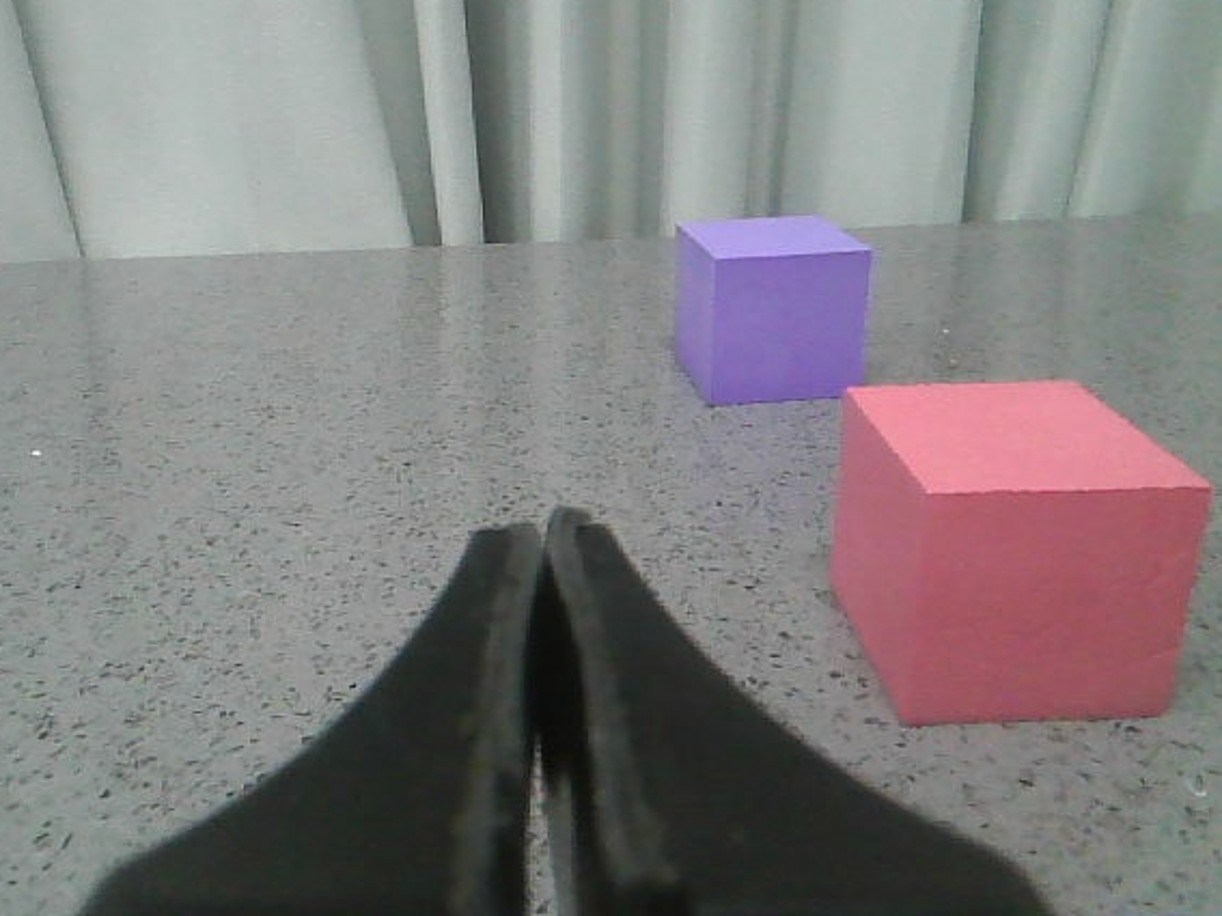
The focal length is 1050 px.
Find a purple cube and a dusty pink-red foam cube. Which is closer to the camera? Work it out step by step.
Purple cube: pixel (768, 289), depth ≈ 39.7 cm
Dusty pink-red foam cube: pixel (1018, 533), depth ≈ 22.3 cm
Depths: 22.3 < 39.7
Closer: dusty pink-red foam cube
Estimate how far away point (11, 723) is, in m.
0.248
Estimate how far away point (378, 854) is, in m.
0.060
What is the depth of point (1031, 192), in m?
0.677
